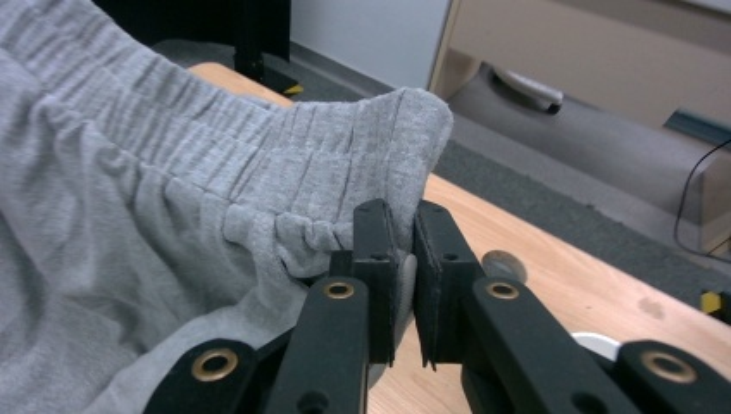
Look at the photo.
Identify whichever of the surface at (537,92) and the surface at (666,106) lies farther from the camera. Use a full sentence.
In this photo, of the surface at (537,92) and the surface at (666,106), the more distant one is the surface at (537,92).

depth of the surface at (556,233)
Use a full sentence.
From the viewpoint of this photo, the surface at (556,233) is 50 inches away.

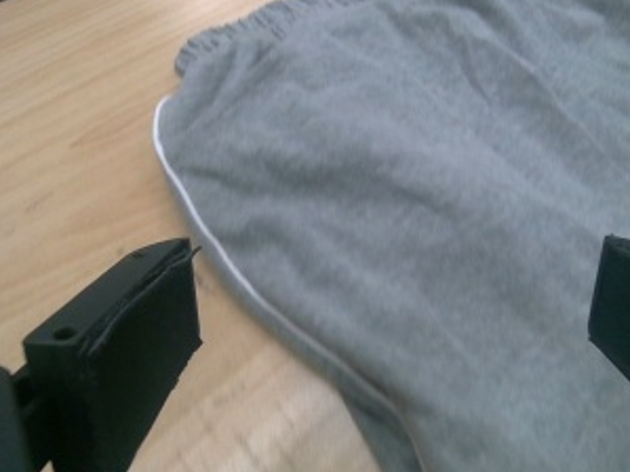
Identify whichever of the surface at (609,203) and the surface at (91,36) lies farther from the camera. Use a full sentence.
In this photo, of the surface at (609,203) and the surface at (91,36), the more distant one is the surface at (91,36).

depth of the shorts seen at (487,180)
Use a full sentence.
From the viewpoint of this photo, the shorts seen at (487,180) are 7 inches away.

